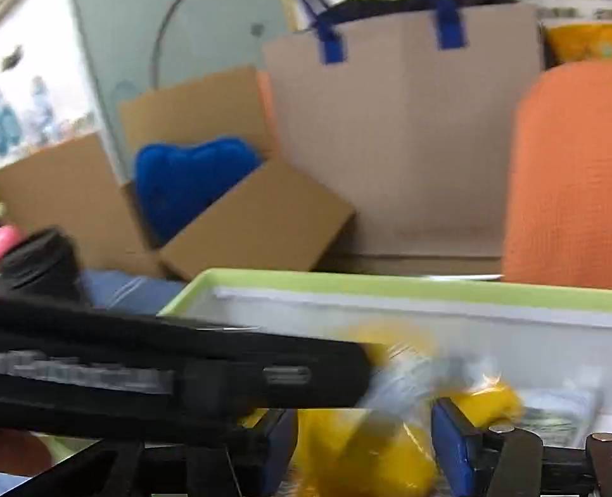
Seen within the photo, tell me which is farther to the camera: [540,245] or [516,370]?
[540,245]

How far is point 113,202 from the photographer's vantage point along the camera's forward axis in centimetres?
51.5

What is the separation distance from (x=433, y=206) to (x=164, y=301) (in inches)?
16.50

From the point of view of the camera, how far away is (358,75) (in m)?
0.664

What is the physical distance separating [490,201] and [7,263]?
60.7cm

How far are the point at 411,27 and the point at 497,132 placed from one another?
0.623 feet

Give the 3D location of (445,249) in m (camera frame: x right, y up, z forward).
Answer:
(0.215, 0.000, 0.716)

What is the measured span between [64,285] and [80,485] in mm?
343

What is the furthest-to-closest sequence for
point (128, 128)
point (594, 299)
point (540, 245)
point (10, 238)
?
point (128, 128), point (540, 245), point (10, 238), point (594, 299)

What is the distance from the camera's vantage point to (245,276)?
297mm

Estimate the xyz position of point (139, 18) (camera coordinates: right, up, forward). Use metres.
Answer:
(-0.496, 0.669, 1.203)

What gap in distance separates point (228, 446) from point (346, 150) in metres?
0.666

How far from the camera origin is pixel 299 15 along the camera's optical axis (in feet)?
2.977

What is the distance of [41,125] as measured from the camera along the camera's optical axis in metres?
1.772

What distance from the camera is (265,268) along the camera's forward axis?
0.592m

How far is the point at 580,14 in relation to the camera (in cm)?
63.9

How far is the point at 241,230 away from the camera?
621mm

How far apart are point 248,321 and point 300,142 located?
1.620 ft

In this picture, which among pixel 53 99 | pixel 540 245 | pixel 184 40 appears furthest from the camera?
pixel 53 99

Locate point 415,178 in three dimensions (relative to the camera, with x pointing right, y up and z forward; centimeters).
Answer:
(16.0, 10.6, 68.9)

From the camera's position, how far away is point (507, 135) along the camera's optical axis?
0.600 metres

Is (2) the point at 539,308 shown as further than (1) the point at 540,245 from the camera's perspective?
No

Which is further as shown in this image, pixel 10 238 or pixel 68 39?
pixel 68 39
